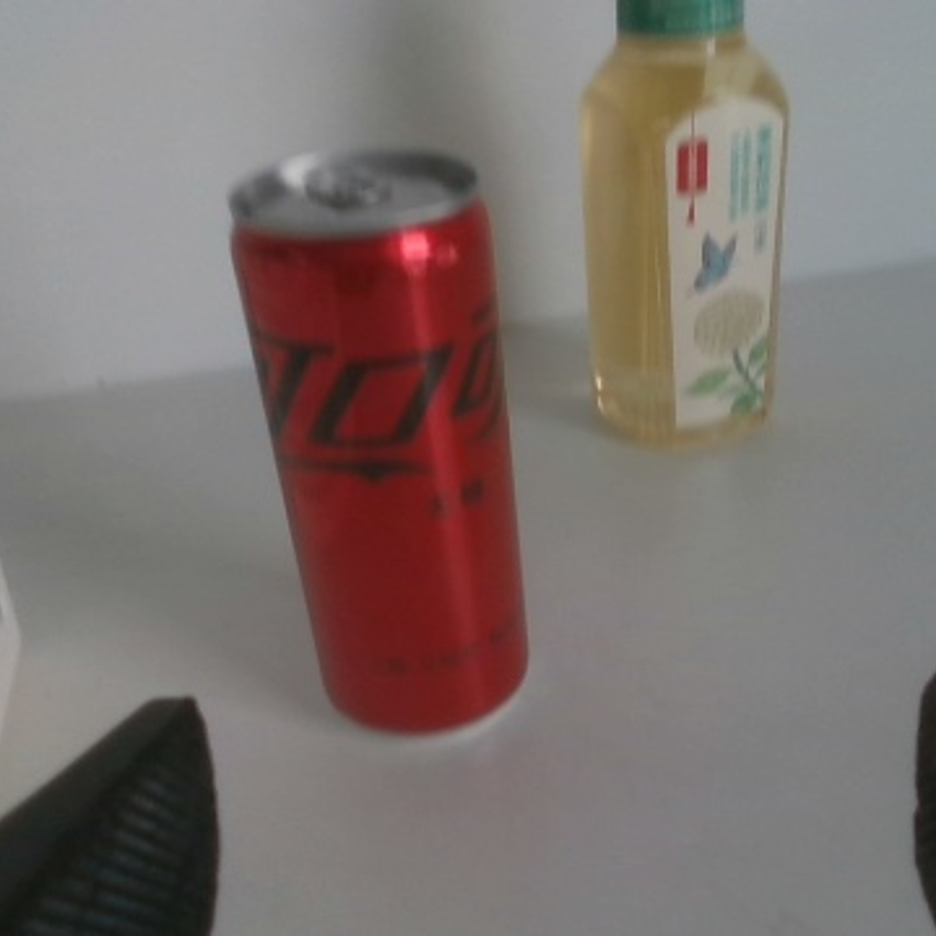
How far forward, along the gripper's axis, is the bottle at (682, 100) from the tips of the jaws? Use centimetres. 28.4 centimetres
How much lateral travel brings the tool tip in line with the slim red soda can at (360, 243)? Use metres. left by 0.036 metres
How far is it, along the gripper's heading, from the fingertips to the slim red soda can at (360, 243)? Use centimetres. 12.6 centimetres
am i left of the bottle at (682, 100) yes
